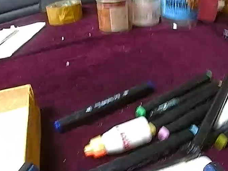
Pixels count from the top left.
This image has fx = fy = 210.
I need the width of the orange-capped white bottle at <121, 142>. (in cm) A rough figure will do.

3 cm

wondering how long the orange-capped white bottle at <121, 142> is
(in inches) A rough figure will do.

3 in

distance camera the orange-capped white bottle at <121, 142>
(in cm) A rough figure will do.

21 cm

